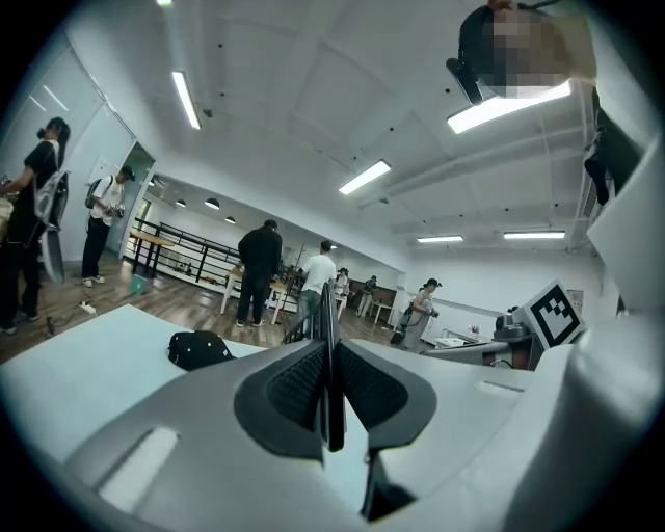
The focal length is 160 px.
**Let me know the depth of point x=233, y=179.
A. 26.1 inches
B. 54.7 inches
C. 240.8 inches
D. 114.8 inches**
D

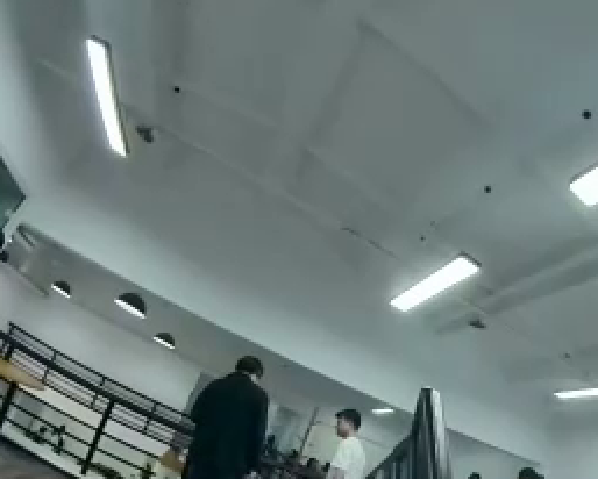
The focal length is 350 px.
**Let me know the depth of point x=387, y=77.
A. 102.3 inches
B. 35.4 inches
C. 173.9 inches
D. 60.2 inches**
A

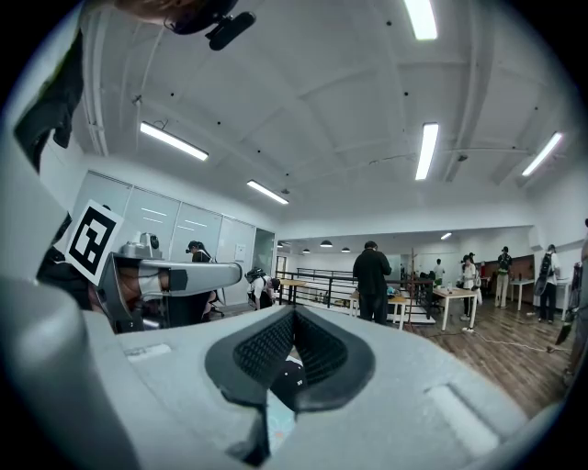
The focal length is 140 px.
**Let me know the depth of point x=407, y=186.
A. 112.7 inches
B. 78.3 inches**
A

